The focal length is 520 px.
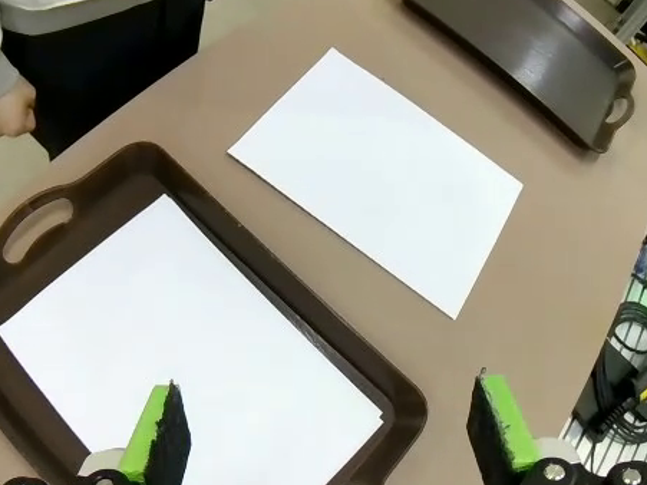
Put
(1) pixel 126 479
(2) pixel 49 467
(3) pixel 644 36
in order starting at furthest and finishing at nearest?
(3) pixel 644 36 → (2) pixel 49 467 → (1) pixel 126 479

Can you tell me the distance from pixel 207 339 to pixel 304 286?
102mm

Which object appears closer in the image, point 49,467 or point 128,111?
point 49,467

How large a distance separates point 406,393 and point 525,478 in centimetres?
38.9

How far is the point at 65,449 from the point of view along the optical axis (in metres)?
0.39

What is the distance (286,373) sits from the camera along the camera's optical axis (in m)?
0.46

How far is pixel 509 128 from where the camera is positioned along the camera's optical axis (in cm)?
66.1

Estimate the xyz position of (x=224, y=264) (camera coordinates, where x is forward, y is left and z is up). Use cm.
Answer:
(48.5, 9.4, -2.1)

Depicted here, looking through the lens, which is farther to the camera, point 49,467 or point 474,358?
point 474,358

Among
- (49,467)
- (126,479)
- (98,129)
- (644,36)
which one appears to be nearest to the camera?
(126,479)

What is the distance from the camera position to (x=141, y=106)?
0.53 m

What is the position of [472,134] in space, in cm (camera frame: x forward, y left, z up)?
(63.6, -19.2, 14.0)

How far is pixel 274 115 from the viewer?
570mm

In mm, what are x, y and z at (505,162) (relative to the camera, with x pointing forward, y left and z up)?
(633, -235, 103)

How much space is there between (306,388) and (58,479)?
239 mm

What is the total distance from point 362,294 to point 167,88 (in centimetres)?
31.4

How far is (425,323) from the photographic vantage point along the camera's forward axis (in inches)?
20.49

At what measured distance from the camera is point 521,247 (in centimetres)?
58.9

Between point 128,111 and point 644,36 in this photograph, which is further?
point 644,36

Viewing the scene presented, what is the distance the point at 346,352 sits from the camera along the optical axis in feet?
1.57

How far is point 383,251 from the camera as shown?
0.54m

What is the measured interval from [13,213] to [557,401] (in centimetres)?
60.0

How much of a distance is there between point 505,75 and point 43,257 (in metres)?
0.62
